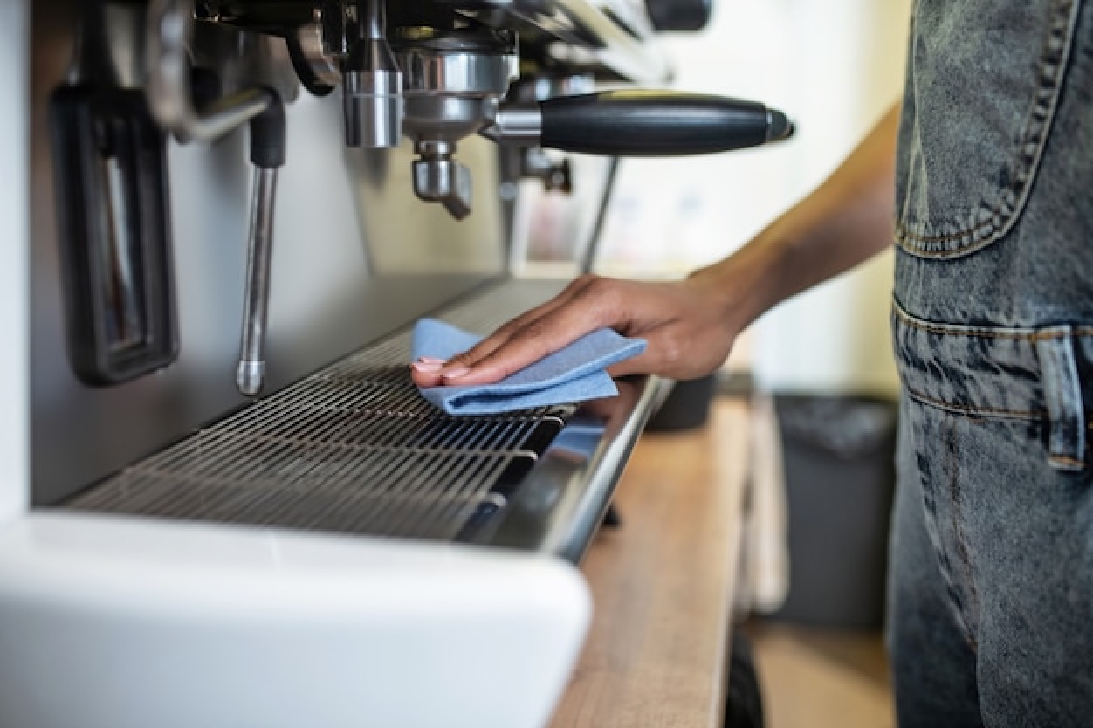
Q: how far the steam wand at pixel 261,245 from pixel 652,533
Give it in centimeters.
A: approx. 52.4 centimetres
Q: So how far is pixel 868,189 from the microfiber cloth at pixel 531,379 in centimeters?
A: approx. 37.8 centimetres
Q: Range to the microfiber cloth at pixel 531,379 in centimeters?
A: approx. 101.9 centimetres
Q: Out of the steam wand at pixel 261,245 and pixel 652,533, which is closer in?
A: the steam wand at pixel 261,245
